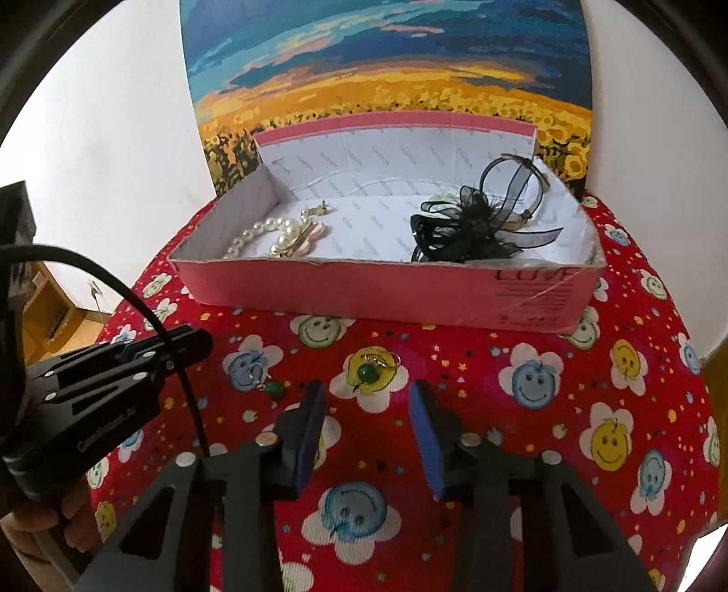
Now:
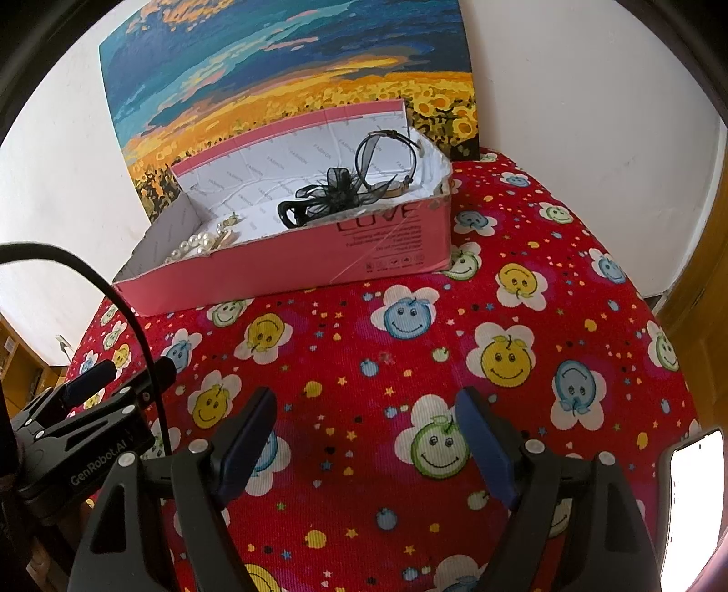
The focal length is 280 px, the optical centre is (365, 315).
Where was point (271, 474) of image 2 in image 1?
[374, 543]
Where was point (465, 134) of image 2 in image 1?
[574, 173]
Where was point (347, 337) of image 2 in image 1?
[473, 396]
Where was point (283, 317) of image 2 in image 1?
[396, 355]
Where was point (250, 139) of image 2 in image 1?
[355, 123]
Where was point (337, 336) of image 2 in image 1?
[462, 393]
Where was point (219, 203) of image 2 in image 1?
[304, 186]
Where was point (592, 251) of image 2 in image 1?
[680, 335]
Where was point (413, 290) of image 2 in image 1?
[539, 353]
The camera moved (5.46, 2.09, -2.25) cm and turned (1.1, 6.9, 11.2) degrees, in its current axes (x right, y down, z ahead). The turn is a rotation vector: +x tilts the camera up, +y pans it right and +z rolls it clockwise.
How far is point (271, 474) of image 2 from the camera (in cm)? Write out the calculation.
Same point in image 1: (374, 543)
Lens distortion: too large to triangulate
Depth by eye: about 10.8 cm
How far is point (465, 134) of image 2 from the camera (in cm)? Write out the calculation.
Same point in image 1: (574, 173)
Lens distortion: too large to triangulate
Depth by eye: about 27.3 cm
